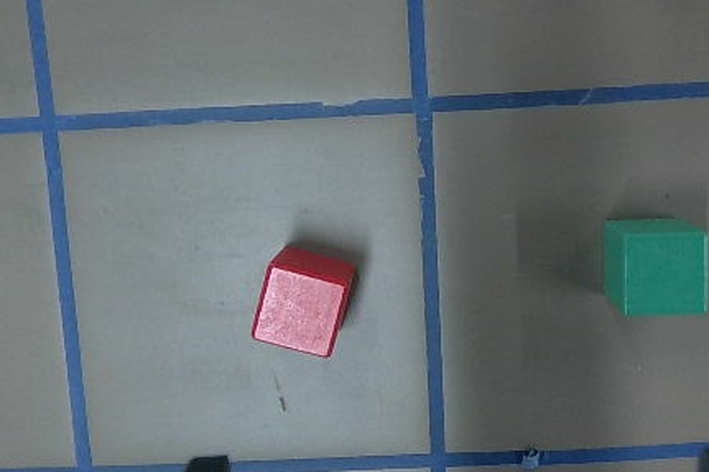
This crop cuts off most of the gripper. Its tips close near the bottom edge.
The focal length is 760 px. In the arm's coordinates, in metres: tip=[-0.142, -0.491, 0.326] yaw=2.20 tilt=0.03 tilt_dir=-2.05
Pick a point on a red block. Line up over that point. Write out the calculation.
Red block: at (305, 295)
Where the gripper would land: (429, 237)
Offset right in the picture ≈ -0.075 m
Offset up in the picture ≈ -0.026 m
Picture right, in the arm's axes = (cos(yaw), sin(yaw)) = (cos(2.20), sin(2.20)) = (-0.589, 0.808)
Picture up, in the arm's axes = (-sin(yaw), cos(yaw)) = (-0.808, -0.589)
Move = offset right × picture right + offset up × picture up = -0.075 × (-0.589, 0.808) + (-0.026) × (-0.808, -0.589) = (0.065, -0.045) m
Goal = tip + move = (-0.142, -0.491) + (0.065, -0.045) = (-0.077, -0.536) m
Length of the move = √(0.065² + (-0.045)²) = 0.079 m
Already lined up (within 0.02 m)? 0.079 ≥ 0.02, so no
